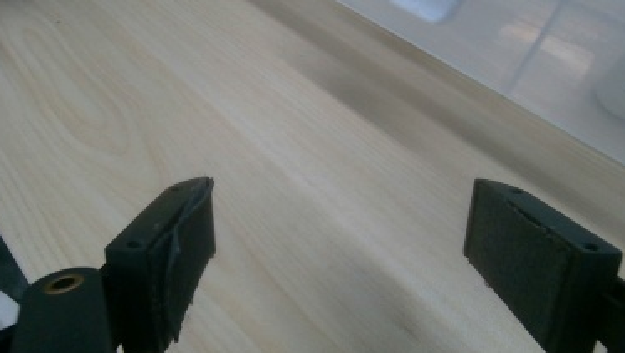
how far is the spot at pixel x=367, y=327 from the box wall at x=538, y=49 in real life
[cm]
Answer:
17.3 cm
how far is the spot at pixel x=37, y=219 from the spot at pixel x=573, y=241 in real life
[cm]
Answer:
19.6 cm
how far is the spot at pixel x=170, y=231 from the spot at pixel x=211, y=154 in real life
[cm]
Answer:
10.4 cm
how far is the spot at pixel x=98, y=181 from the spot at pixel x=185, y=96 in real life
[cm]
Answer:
6.0 cm
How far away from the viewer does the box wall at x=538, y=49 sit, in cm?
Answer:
19.7 cm
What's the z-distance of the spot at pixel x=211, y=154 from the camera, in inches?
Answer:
6.8 in
